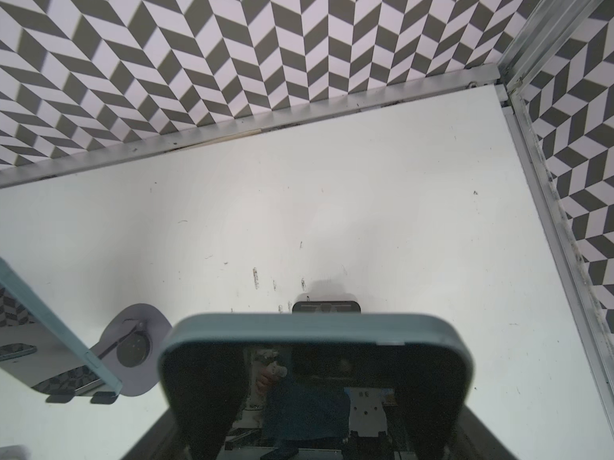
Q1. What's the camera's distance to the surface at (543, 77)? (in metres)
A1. 0.33 m

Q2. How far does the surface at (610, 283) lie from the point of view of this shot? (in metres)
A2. 0.28 m

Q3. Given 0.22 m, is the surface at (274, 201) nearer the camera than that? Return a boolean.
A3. false

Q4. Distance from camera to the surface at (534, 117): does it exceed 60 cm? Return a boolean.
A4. false

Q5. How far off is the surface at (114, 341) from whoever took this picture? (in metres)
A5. 0.28 m

